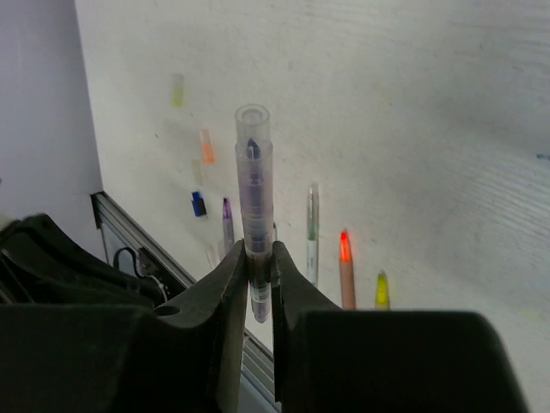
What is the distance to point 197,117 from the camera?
407 mm

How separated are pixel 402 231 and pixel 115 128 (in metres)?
0.530

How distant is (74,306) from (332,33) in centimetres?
26.9

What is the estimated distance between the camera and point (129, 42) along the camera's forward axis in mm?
469

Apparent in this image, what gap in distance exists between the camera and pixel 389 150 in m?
0.249

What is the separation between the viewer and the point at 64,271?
273mm

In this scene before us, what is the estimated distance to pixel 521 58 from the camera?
0.592 feet

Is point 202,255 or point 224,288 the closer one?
point 224,288

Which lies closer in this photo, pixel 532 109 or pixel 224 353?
pixel 224 353

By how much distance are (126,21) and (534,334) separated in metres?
0.560

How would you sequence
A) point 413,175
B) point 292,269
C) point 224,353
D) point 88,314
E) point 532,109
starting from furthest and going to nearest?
point 413,175 → point 532,109 → point 292,269 → point 224,353 → point 88,314

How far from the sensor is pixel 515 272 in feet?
0.700

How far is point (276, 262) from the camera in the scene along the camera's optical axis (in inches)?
4.56

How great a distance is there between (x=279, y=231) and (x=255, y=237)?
243mm

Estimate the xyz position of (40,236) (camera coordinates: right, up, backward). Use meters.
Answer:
(-0.191, -0.020, -0.271)

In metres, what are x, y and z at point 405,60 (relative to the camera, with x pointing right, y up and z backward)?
(0.086, 0.100, -0.222)

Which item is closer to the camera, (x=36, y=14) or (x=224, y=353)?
(x=224, y=353)

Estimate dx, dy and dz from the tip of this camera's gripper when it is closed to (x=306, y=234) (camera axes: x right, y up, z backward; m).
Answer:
(0.037, -0.006, -0.186)

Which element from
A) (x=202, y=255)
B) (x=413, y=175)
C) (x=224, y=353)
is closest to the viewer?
(x=224, y=353)

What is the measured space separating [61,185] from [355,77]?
70.5cm

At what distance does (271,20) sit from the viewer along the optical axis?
11.34 inches

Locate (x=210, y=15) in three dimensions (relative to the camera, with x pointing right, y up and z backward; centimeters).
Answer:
(-6.6, 19.9, -33.9)

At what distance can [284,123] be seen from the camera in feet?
1.026

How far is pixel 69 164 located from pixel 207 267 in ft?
1.439

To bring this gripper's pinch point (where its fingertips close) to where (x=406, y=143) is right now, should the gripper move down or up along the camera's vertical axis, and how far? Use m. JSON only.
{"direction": "up", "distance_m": 0.065}

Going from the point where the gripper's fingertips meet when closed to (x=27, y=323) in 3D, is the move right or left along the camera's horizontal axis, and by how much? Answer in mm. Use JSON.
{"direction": "left", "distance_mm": 19}

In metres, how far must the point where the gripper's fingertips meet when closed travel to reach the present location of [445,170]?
0.149
